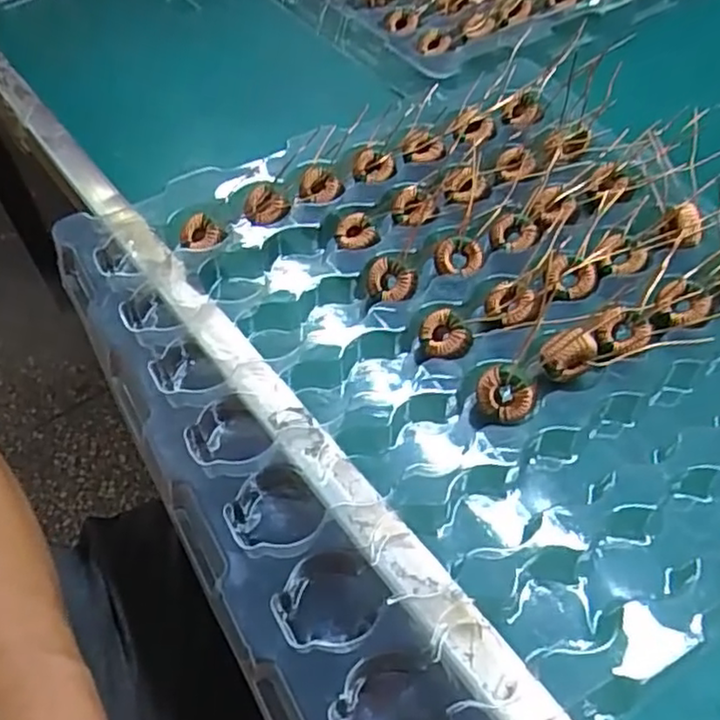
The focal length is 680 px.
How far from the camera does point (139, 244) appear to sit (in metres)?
0.34

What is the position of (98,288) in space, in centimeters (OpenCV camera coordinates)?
(-12.3, -3.4, 31.0)

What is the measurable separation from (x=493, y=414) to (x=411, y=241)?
0.10m

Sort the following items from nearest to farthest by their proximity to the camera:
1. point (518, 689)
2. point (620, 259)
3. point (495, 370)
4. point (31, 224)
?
point (518, 689), point (495, 370), point (620, 259), point (31, 224)

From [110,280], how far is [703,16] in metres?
0.42

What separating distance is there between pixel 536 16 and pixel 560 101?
0.10 meters

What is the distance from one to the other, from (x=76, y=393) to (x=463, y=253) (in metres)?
1.00

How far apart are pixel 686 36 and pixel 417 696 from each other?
1.443ft

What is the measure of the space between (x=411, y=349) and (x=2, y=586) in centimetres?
20.3

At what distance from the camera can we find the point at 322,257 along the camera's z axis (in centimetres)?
32.7

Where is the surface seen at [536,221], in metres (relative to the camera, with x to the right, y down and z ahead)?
(0.083, -0.066, 0.335)

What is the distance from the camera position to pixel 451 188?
35.1 cm

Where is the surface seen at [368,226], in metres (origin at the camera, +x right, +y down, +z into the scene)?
(0.003, -0.065, 0.332)

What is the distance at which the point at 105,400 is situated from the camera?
3.724 feet

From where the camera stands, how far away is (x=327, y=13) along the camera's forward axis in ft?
1.58

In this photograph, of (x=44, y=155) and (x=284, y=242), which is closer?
(x=284, y=242)

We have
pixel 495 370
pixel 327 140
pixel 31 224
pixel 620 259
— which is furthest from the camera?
pixel 31 224

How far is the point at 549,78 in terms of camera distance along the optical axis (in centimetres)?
40.3

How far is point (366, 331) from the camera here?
0.30 meters

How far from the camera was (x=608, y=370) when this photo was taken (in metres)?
0.29

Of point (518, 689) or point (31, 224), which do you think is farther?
point (31, 224)

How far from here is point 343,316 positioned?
31.0cm

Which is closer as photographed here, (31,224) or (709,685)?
(709,685)
